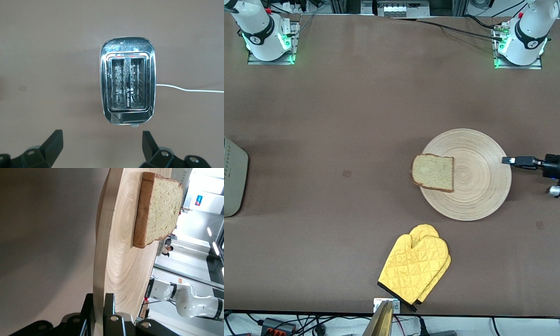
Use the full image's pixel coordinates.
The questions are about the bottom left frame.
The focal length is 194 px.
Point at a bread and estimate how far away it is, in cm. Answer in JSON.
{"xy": [159, 210], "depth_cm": 25.1}
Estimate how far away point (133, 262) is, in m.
0.258
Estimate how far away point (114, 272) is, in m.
0.199
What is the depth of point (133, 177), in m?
0.196
